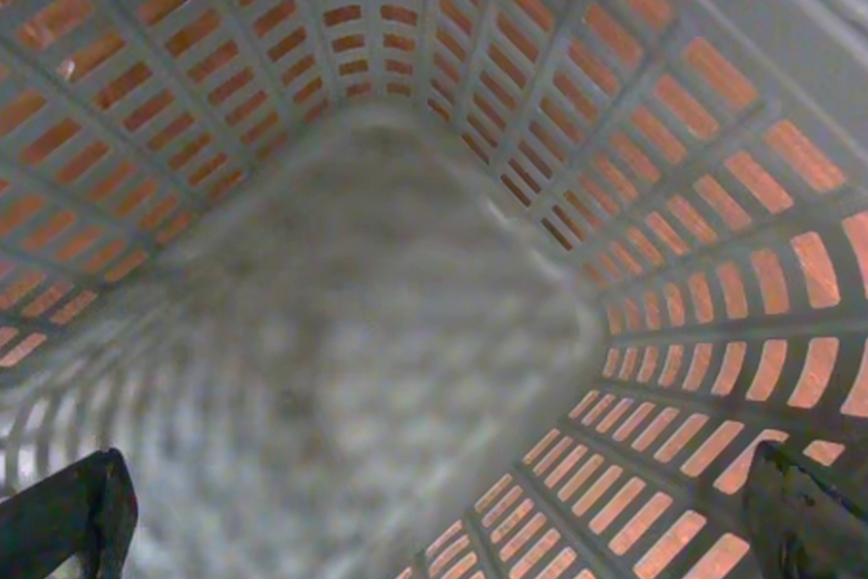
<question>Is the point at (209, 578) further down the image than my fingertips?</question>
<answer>yes</answer>
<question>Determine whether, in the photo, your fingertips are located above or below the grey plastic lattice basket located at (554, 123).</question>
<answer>below</answer>
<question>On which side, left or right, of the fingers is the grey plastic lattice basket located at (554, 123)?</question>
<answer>right</answer>
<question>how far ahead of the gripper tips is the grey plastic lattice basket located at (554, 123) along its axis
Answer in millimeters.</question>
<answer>214 millimeters</answer>
